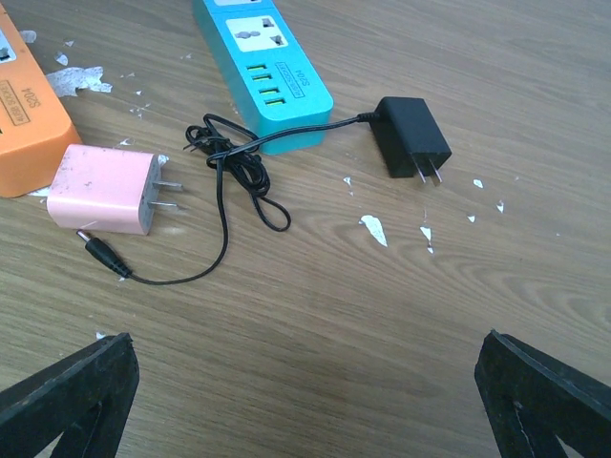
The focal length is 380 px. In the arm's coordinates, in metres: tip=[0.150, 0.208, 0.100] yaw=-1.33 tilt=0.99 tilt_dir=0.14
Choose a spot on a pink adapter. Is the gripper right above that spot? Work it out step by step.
Pink adapter: pixel (105, 188)
Spot straight below the gripper: (278, 396)
Offset right in the picture: about -0.091 m
Offset up in the picture: about 0.088 m
Picture right, in the arm's axes = (cos(yaw), sin(yaw)) = (cos(-1.33), sin(-1.33)) = (0.238, -0.971)
Picture up, in the arm's axes = (-sin(yaw), cos(yaw)) = (0.971, 0.238)
Move = offset right * picture right + offset up * picture up = -0.091 * (0.238, -0.971) + 0.088 * (0.971, 0.238) = (0.064, 0.109) m
Goal = tip + move = (0.150, 0.208) + (0.064, 0.109) = (0.214, 0.317) m
Distance to move = sqrt(0.064^2 + 0.109^2) = 0.126 m
Lined up (within 0.02 m)? 0.126 >= 0.02, so no
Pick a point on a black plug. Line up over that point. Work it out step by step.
Black plug: pixel (412, 145)
Spot straight below the gripper: (278, 396)
Offset right in the picture: about 0.076 m
Offset up in the picture: about 0.140 m
Picture right, in the arm's axes = (cos(yaw), sin(yaw)) = (cos(-1.33), sin(-1.33)) = (0.238, -0.971)
Picture up, in the arm's axes = (-sin(yaw), cos(yaw)) = (0.971, 0.238)
Move = offset right * picture right + offset up * picture up = 0.076 * (0.238, -0.971) + 0.140 * (0.971, 0.238) = (0.154, -0.040) m
Goal = tip + move = (0.150, 0.208) + (0.154, -0.040) = (0.304, 0.168) m
Distance to move = sqrt(0.154^2 + (-0.040)^2) = 0.159 m
Lined up to begin with (within 0.02 m)? 0.159 >= 0.02, so no
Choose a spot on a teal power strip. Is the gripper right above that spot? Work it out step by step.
Teal power strip: pixel (274, 83)
Spot straight below the gripper: (278, 396)
Offset right in the picture: about -0.012 m
Offset up in the picture: about 0.174 m
Picture right, in the arm's axes = (cos(yaw), sin(yaw)) = (cos(-1.33), sin(-1.33)) = (0.238, -0.971)
Picture up, in the arm's axes = (-sin(yaw), cos(yaw)) = (0.971, 0.238)
Move = offset right * picture right + offset up * picture up = -0.012 * (0.238, -0.971) + 0.174 * (0.971, 0.238) = (0.166, 0.053) m
Goal = tip + move = (0.150, 0.208) + (0.166, 0.053) = (0.316, 0.261) m
Distance to move = sqrt(0.166^2 + 0.053^2) = 0.174 m
Lined up (within 0.02 m)? 0.174 >= 0.02, so no
